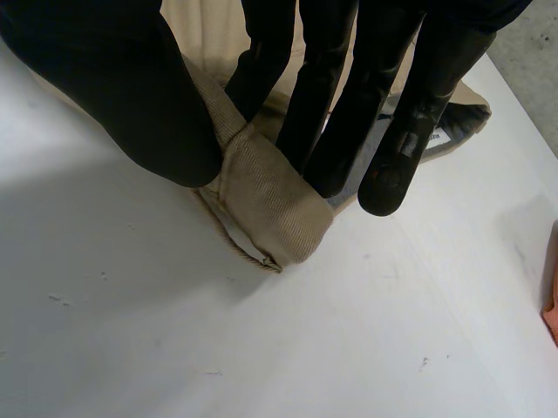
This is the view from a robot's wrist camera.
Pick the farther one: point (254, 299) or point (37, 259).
Point (254, 299)
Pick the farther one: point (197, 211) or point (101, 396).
Point (197, 211)
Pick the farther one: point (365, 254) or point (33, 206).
Point (365, 254)
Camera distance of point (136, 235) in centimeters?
13.8 cm
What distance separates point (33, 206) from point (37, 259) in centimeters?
2.0 cm
